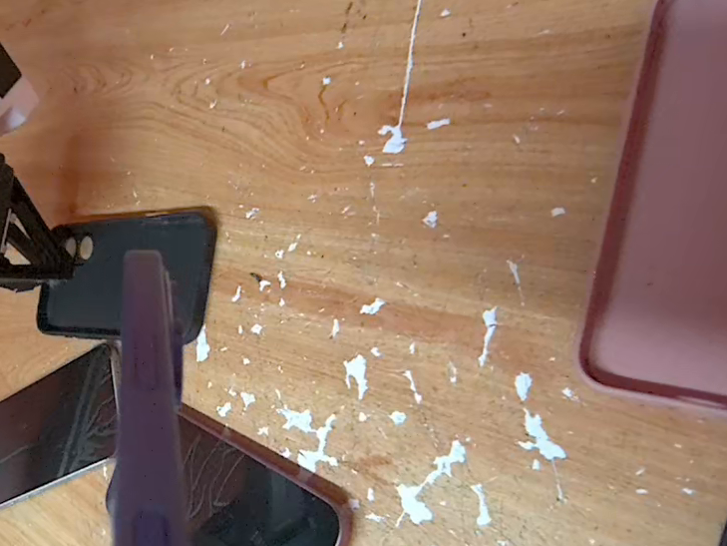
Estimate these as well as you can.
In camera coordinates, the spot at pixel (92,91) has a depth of 48.0 cm.
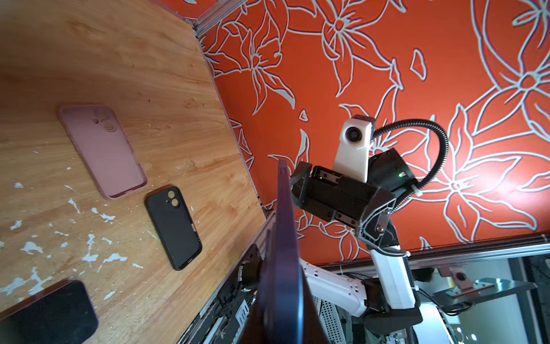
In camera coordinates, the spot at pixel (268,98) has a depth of 73.0 cm.
